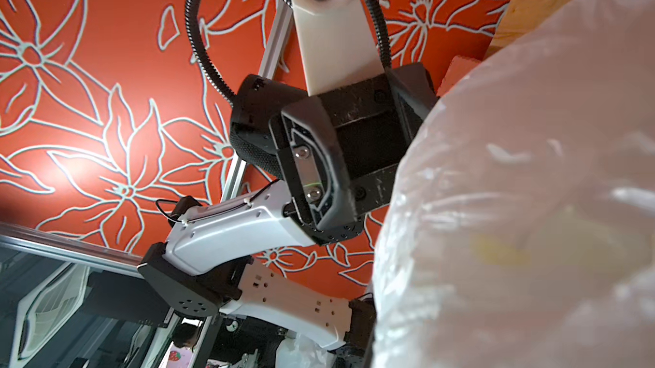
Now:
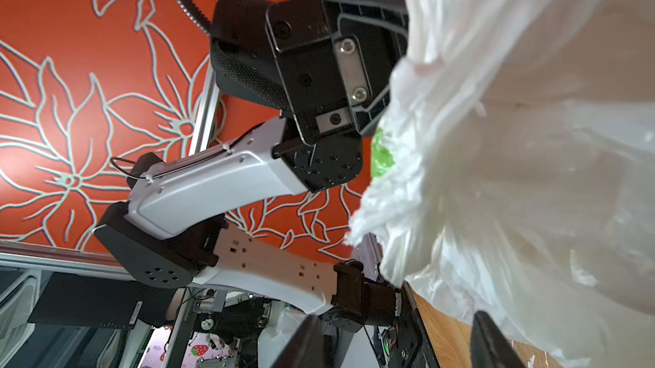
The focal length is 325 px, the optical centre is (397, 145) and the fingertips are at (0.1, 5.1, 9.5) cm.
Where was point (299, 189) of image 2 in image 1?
[307, 242]
